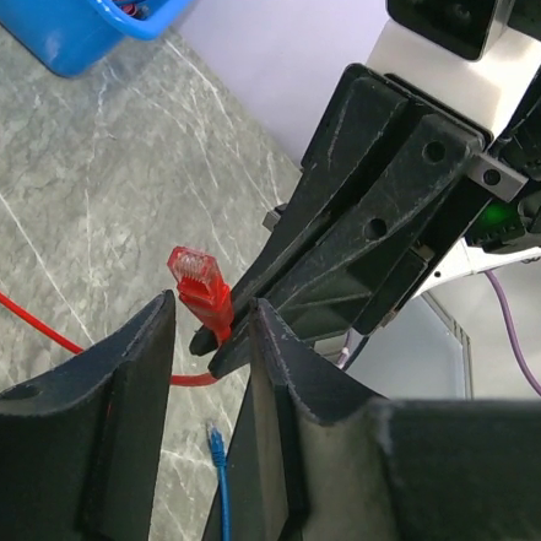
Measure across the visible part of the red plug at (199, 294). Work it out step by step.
Real size: about 1.3 cm
Opposite edges: (184, 302), (223, 283)
Size in the image = sqrt((223 - 184)^2 + (302 - 283)^2) = 43 px
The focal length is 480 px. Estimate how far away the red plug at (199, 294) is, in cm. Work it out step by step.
Distance = focal length * real size / size in the image = 480 * 1.3 / 43 = 14.5 cm
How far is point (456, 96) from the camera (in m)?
0.176
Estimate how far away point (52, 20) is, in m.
0.443
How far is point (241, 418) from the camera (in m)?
0.506
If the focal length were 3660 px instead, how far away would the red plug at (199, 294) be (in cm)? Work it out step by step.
Distance = focal length * real size / size in the image = 3660 * 1.3 / 43 = 110.7 cm
